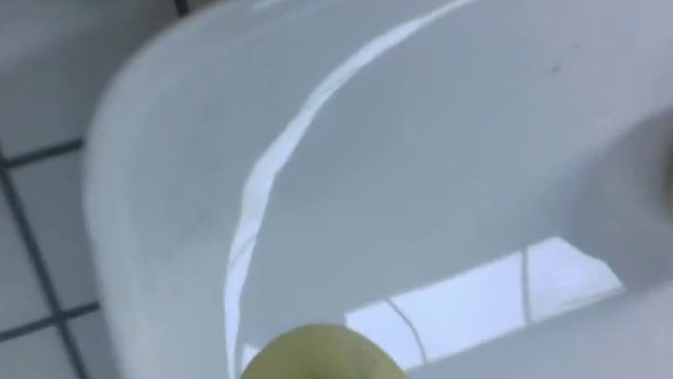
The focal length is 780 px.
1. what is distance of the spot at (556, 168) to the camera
20.9 cm
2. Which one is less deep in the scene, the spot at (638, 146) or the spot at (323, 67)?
the spot at (323, 67)
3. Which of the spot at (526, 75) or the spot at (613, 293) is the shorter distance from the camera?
the spot at (526, 75)
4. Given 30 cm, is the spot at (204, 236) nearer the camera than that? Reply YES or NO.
YES
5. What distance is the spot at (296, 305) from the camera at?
19.6 cm
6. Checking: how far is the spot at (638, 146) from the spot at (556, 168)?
2.5 cm
